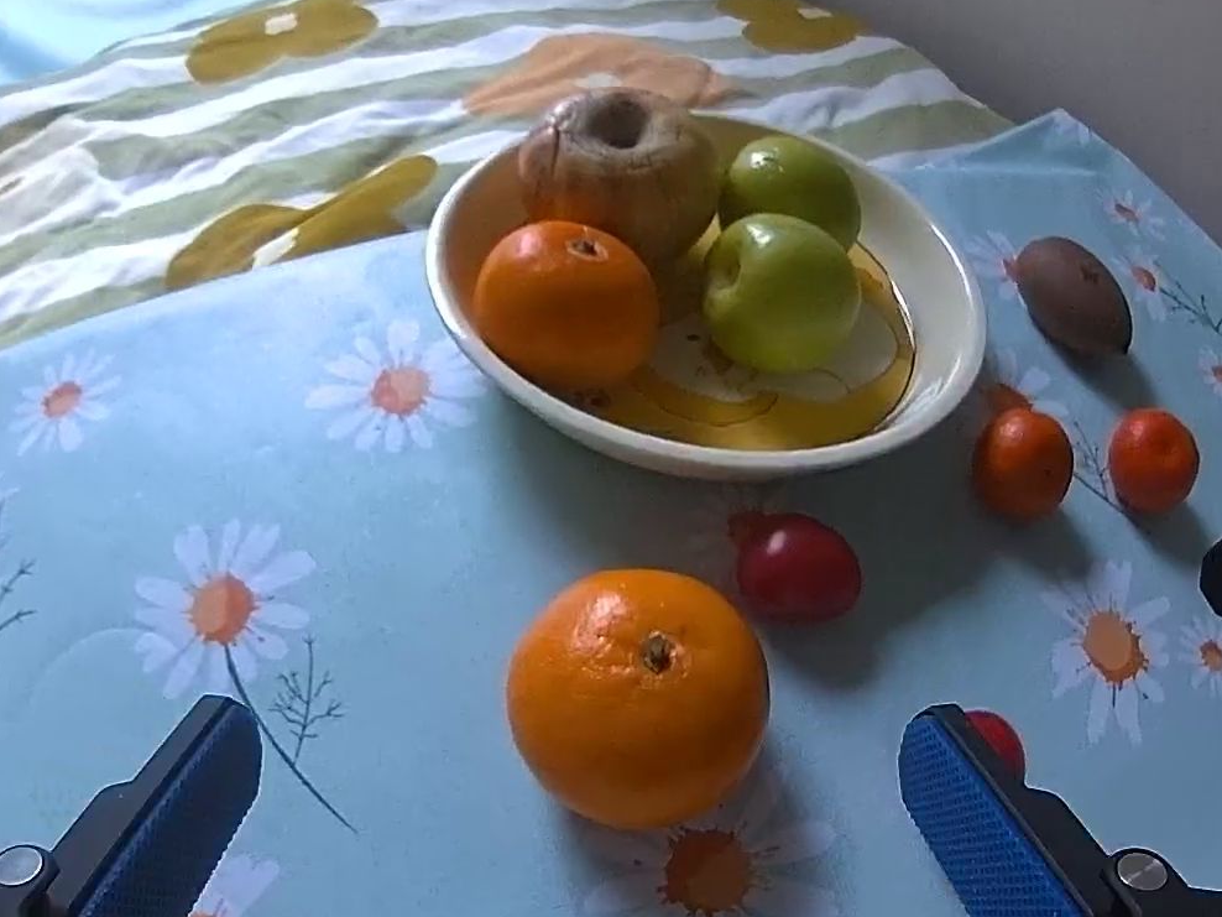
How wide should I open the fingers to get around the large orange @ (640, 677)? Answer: 57 millimeters
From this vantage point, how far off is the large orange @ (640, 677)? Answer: 150 millimeters
